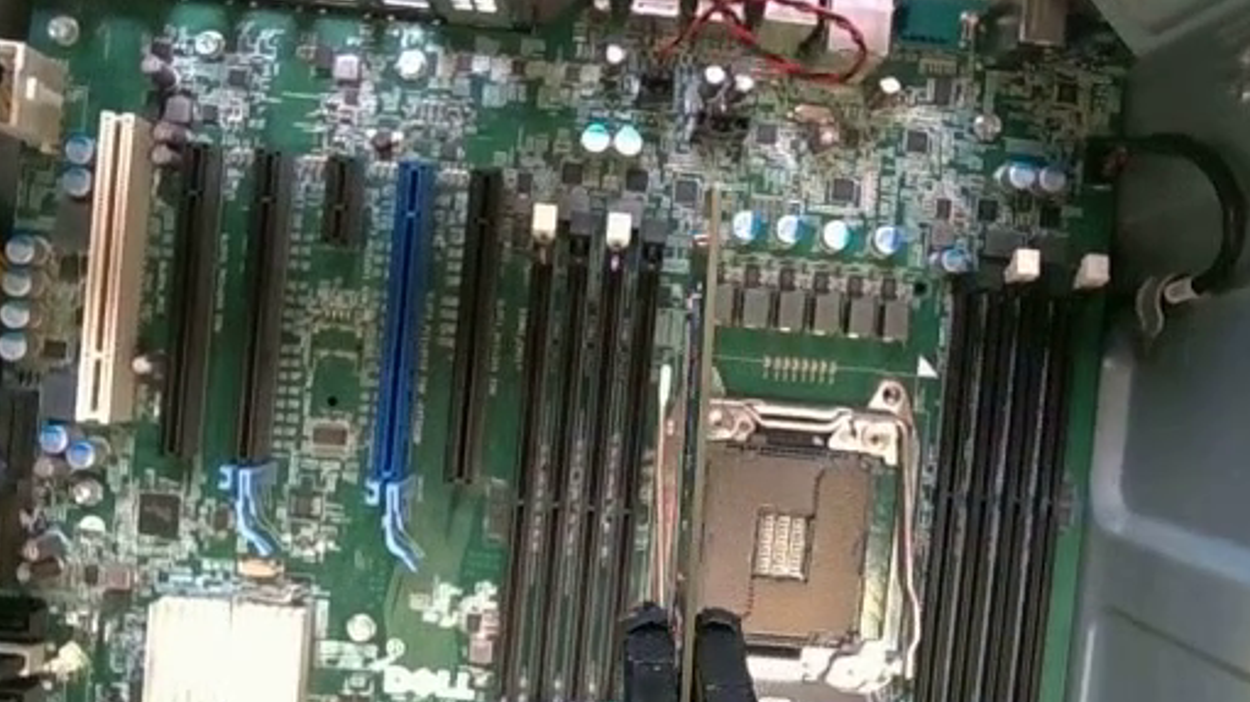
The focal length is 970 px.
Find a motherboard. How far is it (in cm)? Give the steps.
Pixel: (439, 343)
Endpoints: (38, 452), (1088, 443)
Size in pixels = sqrt((1088 - 38)^2 + (452 - 443)^2) = 1050 px
Physical size: about 30.4 cm
Depth = focal length * physical size / size in pixels = 970 * 30.4 / 1050 = 28.1 cm
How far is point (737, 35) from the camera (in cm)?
27.7
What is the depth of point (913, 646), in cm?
28.0
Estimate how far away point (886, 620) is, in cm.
28.5
